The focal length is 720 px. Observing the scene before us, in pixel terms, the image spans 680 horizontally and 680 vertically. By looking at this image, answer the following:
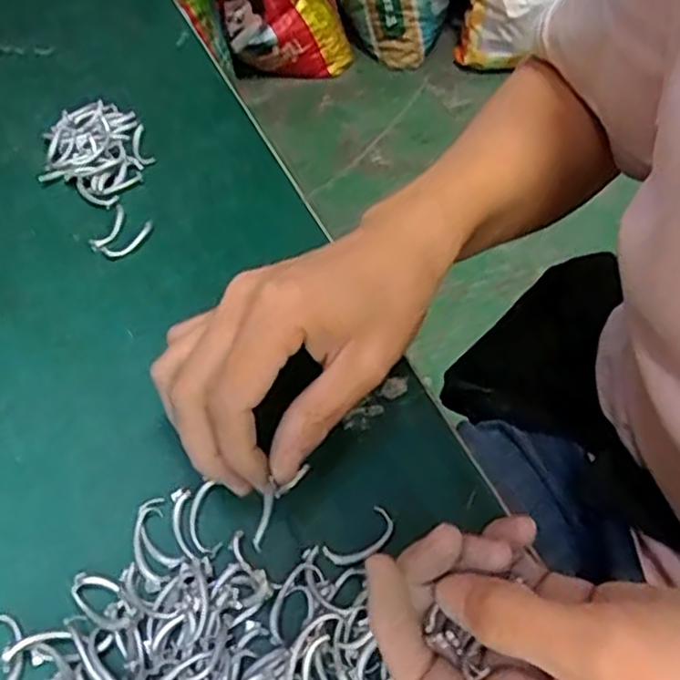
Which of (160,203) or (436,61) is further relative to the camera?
(436,61)

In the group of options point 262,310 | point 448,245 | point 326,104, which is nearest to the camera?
point 262,310

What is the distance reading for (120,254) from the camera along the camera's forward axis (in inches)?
14.47

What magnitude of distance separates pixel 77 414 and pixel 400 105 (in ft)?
4.67

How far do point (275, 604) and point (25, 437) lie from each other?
13.7cm

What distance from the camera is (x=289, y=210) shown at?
0.39m

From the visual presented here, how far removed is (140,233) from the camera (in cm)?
37.3

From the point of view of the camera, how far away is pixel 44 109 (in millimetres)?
444

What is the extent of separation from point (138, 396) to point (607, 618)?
0.718 ft

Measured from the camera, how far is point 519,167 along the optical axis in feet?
1.14

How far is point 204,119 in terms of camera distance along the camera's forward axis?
16.79 inches

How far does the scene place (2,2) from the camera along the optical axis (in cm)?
50.1

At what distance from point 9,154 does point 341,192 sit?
106.0 centimetres

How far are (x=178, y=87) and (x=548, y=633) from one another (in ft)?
1.22

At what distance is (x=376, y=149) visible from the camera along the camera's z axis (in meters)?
1.53

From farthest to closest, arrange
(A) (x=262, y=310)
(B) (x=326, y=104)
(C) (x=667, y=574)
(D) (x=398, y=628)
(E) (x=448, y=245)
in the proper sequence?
(B) (x=326, y=104) > (C) (x=667, y=574) > (E) (x=448, y=245) > (A) (x=262, y=310) > (D) (x=398, y=628)

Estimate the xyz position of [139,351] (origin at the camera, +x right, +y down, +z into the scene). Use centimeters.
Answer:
(-9.4, 0.5, 33.7)

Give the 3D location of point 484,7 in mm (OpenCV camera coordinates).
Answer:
(317, -730, 1582)

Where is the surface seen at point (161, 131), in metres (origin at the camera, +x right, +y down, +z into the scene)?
(-0.103, -0.120, 0.416)

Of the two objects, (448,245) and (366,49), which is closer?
(448,245)

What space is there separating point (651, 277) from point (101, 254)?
25.9cm

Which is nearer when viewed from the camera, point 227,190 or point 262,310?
point 262,310

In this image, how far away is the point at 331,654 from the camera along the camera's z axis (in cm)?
25.5
